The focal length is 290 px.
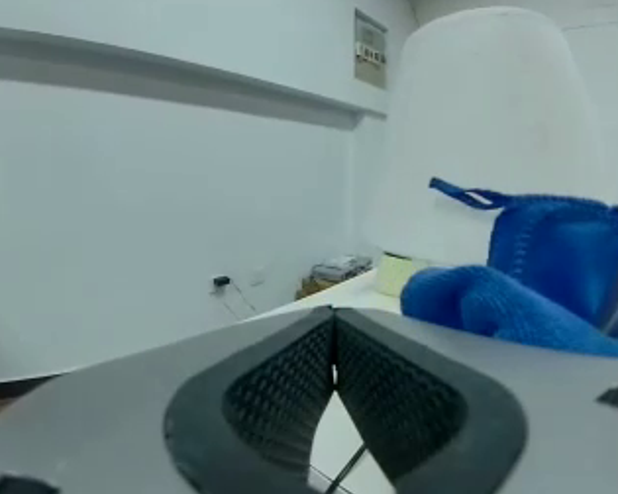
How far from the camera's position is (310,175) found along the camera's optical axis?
192.0 centimetres

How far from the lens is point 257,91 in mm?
1511

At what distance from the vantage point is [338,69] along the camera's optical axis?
1.681m

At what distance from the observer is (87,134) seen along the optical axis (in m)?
1.053

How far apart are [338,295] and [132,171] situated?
1.129m

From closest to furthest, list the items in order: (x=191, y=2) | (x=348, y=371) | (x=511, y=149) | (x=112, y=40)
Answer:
(x=348, y=371) < (x=511, y=149) < (x=112, y=40) < (x=191, y=2)

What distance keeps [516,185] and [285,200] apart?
1734 mm

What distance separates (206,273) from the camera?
5.276 ft

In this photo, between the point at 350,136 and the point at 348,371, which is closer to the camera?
the point at 348,371

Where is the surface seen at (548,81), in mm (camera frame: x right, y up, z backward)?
(151, 94, -131)

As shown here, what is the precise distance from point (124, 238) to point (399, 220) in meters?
1.424

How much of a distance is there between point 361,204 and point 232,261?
1111 millimetres

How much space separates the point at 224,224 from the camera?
1.602 metres

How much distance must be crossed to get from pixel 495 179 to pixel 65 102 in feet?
4.873

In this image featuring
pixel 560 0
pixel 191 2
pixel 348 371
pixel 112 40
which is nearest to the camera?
pixel 348 371

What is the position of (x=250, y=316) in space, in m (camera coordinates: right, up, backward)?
(-0.355, -0.430, -1.859)

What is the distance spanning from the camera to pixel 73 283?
1.191m

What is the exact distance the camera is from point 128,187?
1.233 m

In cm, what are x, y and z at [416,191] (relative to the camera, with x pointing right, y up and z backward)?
(6.9, 3.3, -17.9)

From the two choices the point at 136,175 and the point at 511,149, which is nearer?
the point at 511,149

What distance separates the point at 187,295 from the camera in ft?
5.135

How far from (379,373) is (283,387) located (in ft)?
0.093

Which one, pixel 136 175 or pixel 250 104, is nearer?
pixel 136 175
